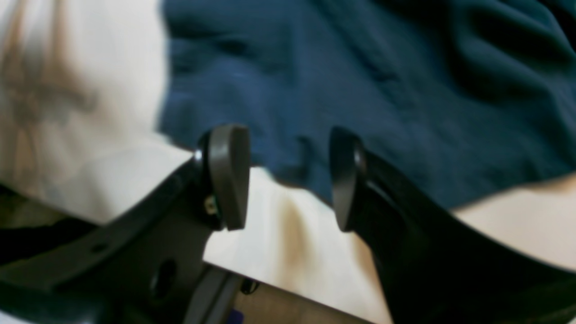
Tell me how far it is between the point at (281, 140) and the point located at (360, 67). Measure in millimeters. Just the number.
73
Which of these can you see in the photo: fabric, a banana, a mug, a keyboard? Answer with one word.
Fabric
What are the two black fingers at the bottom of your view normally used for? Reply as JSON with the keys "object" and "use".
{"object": "gripper fingers", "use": "grasping and holding objects"}
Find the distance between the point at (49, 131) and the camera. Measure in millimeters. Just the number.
184
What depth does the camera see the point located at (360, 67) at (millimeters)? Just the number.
169
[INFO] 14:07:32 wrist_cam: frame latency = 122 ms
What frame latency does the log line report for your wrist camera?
The log line reports a frame latency of 122 ms.
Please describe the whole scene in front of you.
A crumpled piece of dark blue fabric lies spread over a pale, light-coloured surface. Two black gripper fingers reach in from the bottom of the view, and a darker area shows beyond the edge of the surface. The picture is rather blurry.
